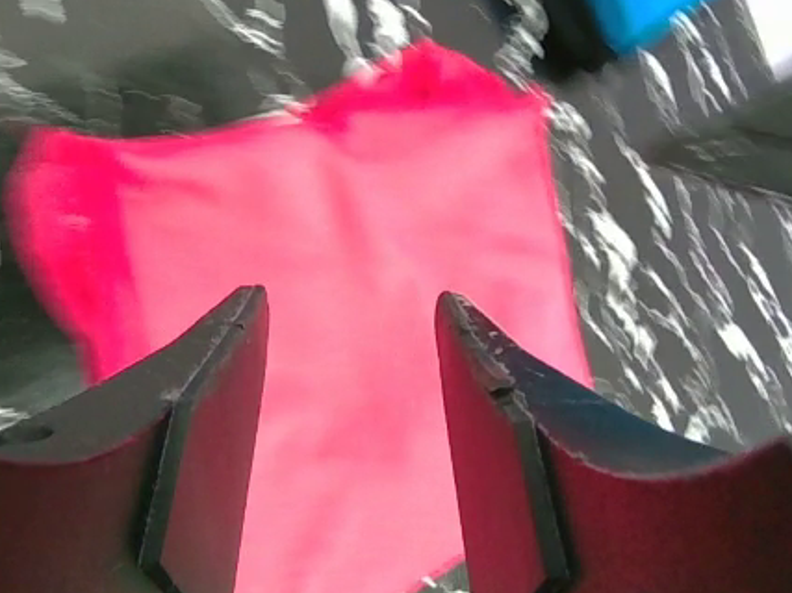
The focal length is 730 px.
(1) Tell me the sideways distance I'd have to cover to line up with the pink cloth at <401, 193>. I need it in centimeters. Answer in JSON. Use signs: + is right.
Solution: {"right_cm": 1.8}
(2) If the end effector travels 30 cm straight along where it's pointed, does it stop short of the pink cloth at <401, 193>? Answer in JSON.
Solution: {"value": false}
